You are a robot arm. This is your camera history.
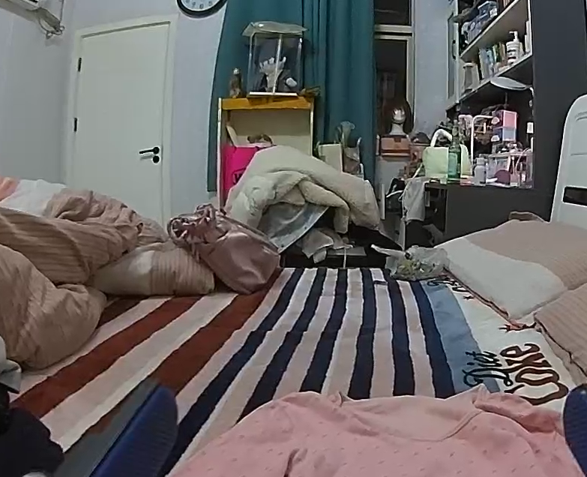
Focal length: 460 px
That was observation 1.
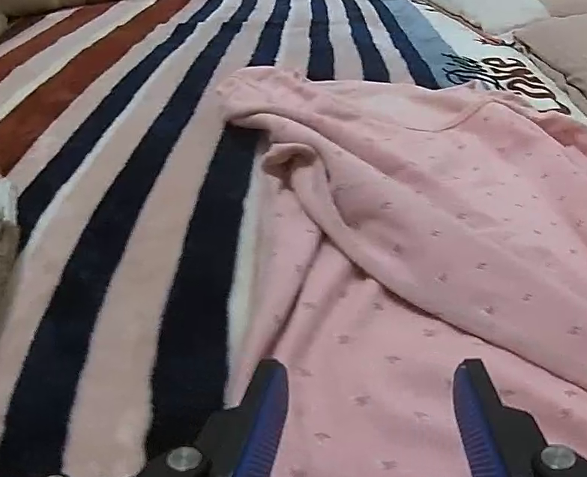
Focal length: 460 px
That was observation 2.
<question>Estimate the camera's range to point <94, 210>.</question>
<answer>The depth of point <94, 210> is 28 cm.</answer>
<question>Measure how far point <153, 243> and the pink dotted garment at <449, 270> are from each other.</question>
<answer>Measured point to point, point <153, 243> and the pink dotted garment at <449, 270> are 17 cm apart.</answer>
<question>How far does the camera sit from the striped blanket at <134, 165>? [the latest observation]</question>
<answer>Seen from the camera, the striped blanket at <134, 165> lies at a depth of 33 cm.</answer>
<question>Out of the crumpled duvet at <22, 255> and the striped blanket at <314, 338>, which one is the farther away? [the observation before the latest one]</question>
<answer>Looking at the crumpled duvet at <22, 255> and the striped blanket at <314, 338>, the one further back is the striped blanket.</answer>
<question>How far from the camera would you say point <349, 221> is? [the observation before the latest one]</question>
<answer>Point <349, 221> lies at roughly 210 cm from the camera.</answer>
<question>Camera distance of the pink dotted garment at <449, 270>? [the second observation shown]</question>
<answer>The picture puts the pink dotted garment at <449, 270> at a depth of 23 cm.</answer>
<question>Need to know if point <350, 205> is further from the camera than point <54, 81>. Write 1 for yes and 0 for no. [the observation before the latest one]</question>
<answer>0</answer>
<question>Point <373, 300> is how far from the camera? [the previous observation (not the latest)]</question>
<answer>The scene depth at point <373, 300> is 113 cm.</answer>
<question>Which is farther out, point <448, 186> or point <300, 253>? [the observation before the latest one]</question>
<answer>Checking point <448, 186> against point <300, 253>, the farther from the camera turns out to be point <300, 253>.</answer>
